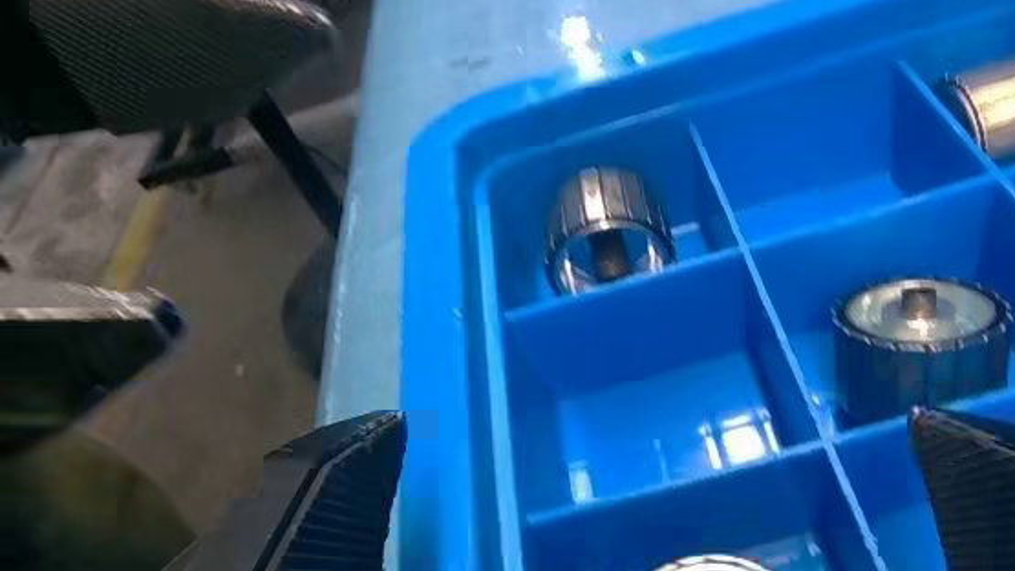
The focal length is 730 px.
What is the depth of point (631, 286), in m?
0.160
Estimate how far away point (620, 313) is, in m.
0.165
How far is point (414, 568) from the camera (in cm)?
11.1
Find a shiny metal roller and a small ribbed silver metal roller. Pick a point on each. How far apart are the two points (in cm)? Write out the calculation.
Shiny metal roller: pixel (1010, 105), depth ≈ 16.7 cm
Small ribbed silver metal roller: pixel (608, 233), depth ≈ 18.1 cm
Offset in the image plane ≈ 9.8 cm
Depth offset = 18.1 - 16.7 = 1.4 cm
Straight-line distance = √(offset in the image plane² + depth offset²) = √(9.8² + 1.4²) = 9.9 cm
